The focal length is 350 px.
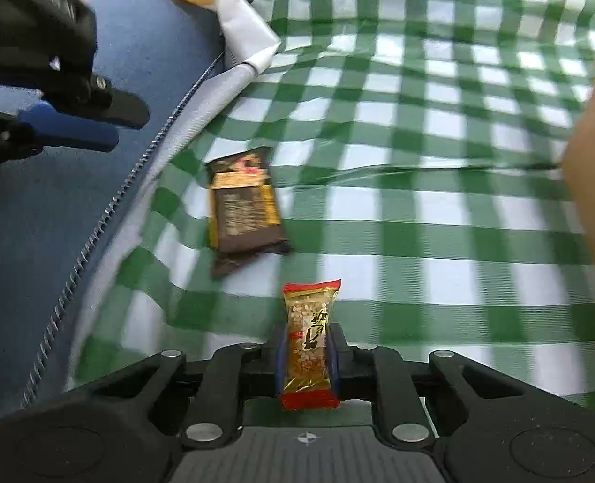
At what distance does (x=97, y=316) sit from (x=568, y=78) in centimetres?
56.3

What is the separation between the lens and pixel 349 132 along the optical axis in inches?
12.00

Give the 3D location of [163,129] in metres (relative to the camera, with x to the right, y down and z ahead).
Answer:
(-0.117, -0.098, 0.280)

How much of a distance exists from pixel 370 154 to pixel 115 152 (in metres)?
0.20

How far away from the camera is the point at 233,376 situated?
0.257 ft

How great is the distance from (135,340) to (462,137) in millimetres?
305

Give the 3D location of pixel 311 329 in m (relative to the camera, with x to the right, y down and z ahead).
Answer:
(0.006, 0.036, 0.142)

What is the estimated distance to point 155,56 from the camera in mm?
255

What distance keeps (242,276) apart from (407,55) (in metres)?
0.36

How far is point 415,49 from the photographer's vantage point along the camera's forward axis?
39.5 centimetres

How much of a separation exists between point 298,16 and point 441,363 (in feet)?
1.55

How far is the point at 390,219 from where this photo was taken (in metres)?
0.24

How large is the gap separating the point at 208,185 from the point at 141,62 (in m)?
0.12

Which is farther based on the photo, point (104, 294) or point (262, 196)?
point (262, 196)

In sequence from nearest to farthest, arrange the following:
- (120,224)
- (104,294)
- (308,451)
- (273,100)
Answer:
(308,451) → (104,294) → (120,224) → (273,100)

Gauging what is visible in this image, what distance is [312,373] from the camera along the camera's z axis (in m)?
0.13

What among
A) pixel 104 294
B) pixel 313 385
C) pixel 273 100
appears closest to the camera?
pixel 313 385

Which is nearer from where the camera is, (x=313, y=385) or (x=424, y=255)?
(x=313, y=385)

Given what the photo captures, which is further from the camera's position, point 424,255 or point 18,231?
point 424,255

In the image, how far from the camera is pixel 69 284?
0.592 feet

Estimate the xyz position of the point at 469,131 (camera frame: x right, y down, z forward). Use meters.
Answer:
(0.161, -0.104, 0.290)

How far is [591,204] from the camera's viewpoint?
0.19 meters

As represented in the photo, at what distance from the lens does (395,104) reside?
0.32 metres
